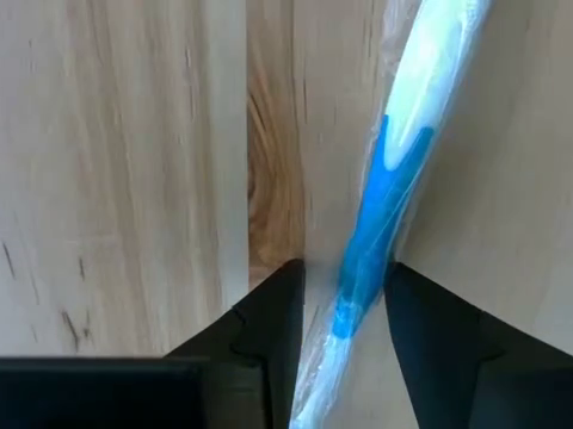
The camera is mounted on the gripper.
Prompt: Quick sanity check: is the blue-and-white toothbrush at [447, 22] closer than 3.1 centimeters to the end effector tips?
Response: no

